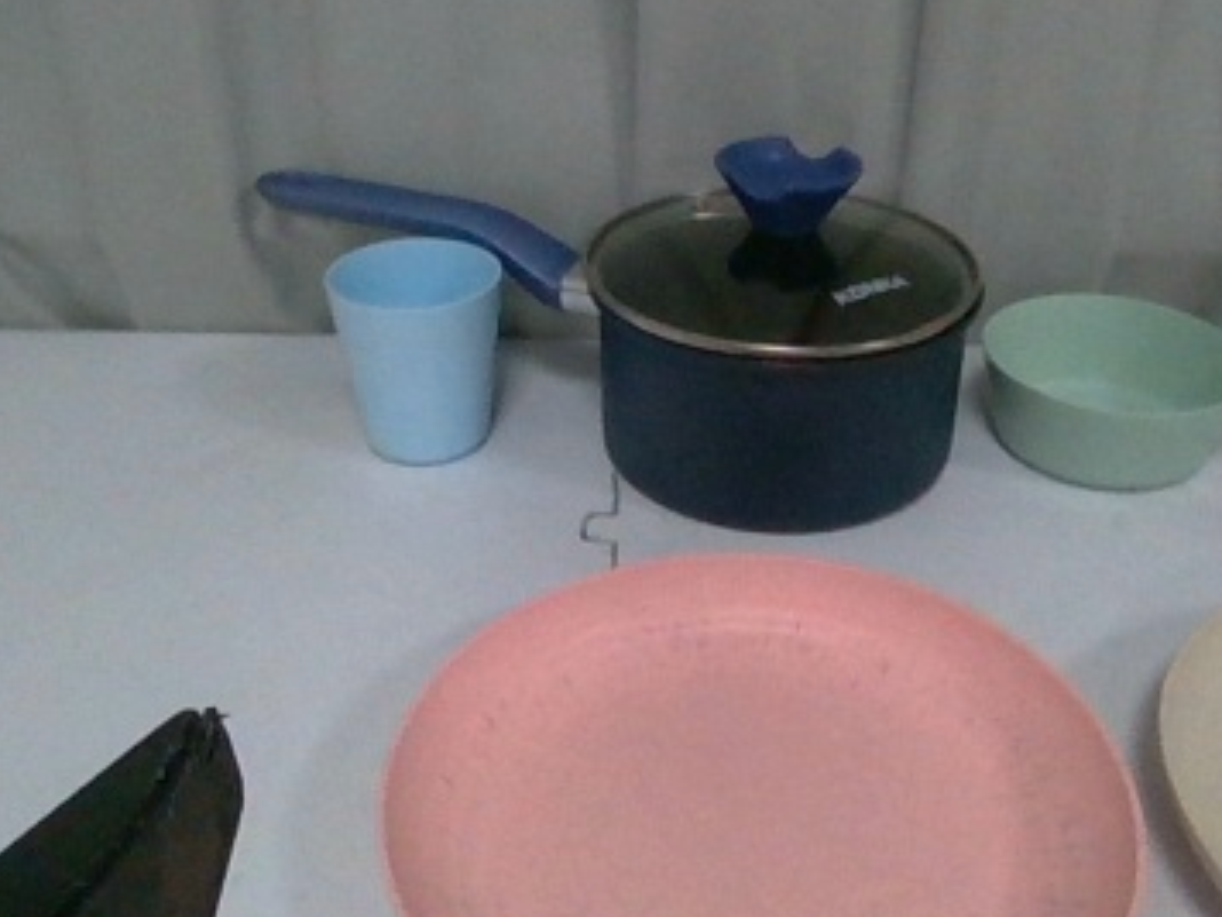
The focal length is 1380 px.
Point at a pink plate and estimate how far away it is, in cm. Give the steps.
Pixel: (760, 843)
Edge pixels: (386, 846), (1141, 846)
Span in pixels = 1141 - 386 = 755 px
True span: about 22.1 cm
Distance from the camera = focal length * true span / span in pixels = 1380 * 22.1 / 755 = 40.4 cm
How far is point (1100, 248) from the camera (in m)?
0.668
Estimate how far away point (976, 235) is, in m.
0.666
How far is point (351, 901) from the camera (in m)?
0.417
